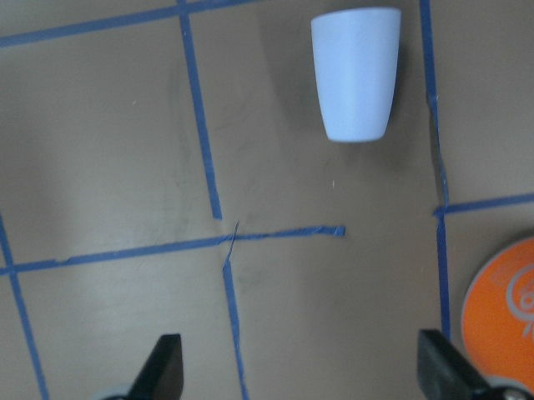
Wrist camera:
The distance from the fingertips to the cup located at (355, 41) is 10 inches.
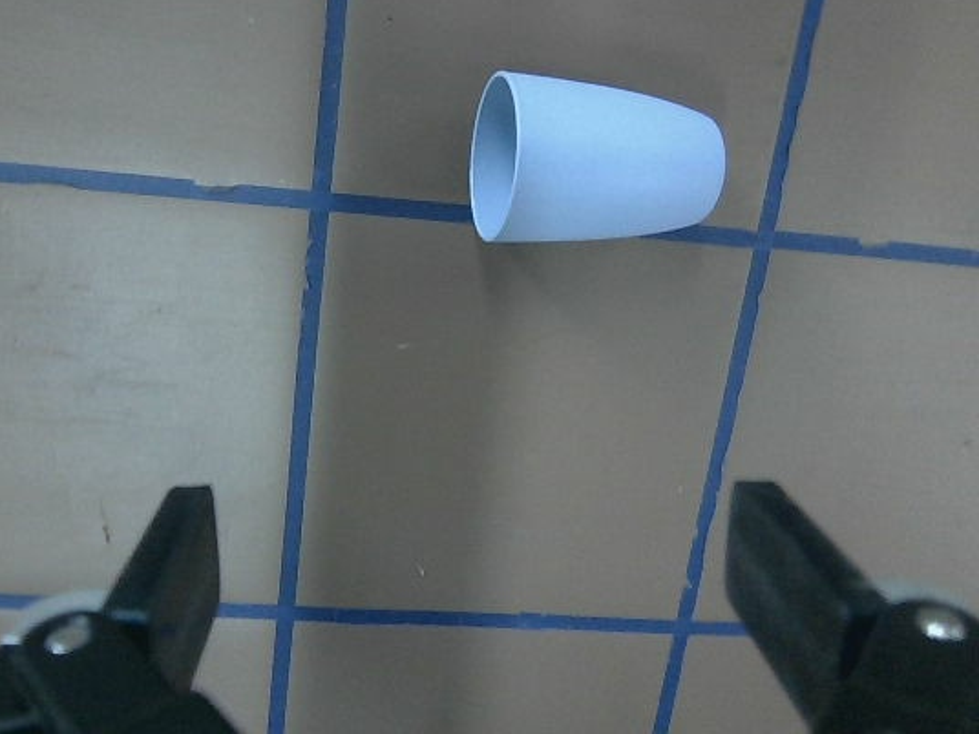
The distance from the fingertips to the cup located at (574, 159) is 9 inches.
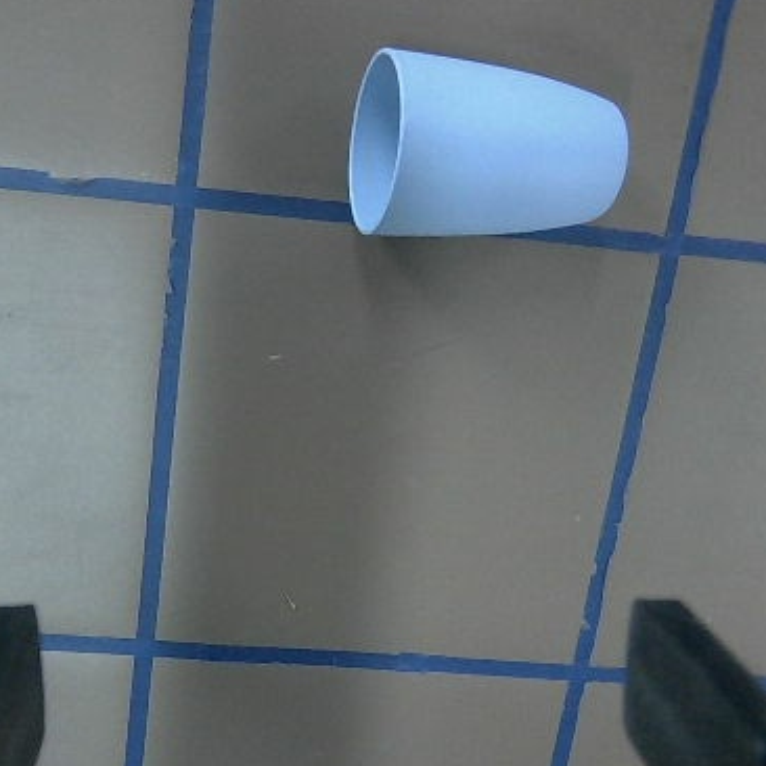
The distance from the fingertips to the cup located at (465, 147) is 11 inches.
